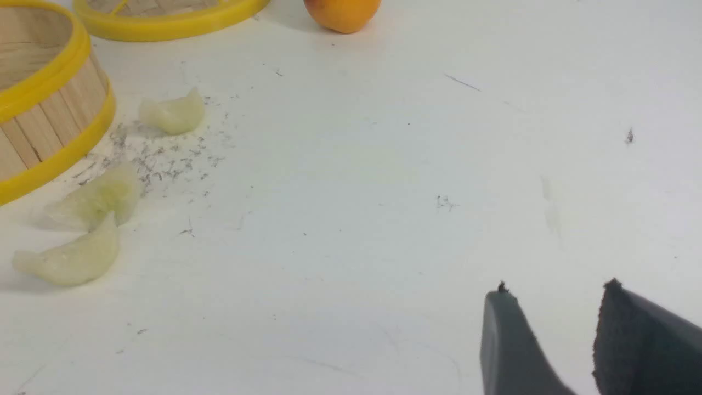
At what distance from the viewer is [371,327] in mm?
253

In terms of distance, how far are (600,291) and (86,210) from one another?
0.303 meters

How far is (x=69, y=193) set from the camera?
34.2 centimetres

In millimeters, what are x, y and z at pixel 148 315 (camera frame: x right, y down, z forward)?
(-113, 58, 265)

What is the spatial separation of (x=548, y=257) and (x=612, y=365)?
0.187 meters

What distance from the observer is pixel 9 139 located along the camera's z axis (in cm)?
32.5

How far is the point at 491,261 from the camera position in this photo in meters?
0.282

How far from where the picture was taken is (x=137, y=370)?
0.242 metres

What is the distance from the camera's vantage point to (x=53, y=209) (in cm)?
31.1

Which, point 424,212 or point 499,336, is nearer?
point 499,336

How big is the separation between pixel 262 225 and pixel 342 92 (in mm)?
162

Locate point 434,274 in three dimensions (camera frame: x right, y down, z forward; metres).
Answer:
(0.041, 0.037, 0.277)

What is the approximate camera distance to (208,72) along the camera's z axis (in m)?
0.458

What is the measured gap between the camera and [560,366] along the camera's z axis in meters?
0.234

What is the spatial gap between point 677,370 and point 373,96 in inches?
14.02

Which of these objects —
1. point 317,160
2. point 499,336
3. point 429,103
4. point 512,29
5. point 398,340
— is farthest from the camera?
point 512,29

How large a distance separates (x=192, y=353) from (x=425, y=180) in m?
0.179

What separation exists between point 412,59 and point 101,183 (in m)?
0.283

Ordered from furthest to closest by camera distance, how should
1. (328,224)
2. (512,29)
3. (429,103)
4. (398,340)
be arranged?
1. (512,29)
2. (429,103)
3. (328,224)
4. (398,340)

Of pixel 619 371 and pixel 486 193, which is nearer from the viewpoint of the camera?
pixel 619 371

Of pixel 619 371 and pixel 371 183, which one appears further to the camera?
pixel 371 183

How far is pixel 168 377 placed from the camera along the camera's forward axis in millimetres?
238

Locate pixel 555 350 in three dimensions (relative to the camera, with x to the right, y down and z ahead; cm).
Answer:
(9.3, 6.9, 24.0)
